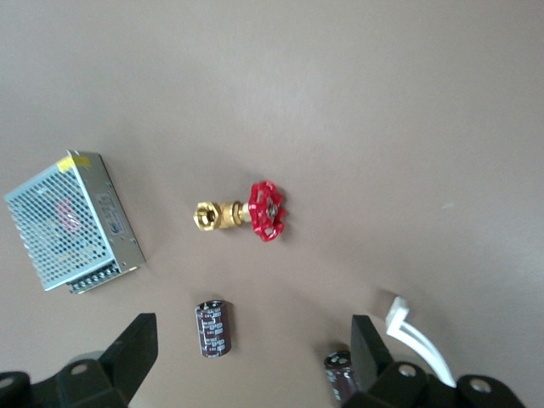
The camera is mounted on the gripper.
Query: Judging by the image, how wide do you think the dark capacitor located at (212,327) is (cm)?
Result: 2.8 cm
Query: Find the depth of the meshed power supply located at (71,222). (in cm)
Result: 32.4 cm
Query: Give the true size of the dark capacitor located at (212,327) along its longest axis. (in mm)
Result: 52 mm
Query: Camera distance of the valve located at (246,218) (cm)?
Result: 28.4 cm
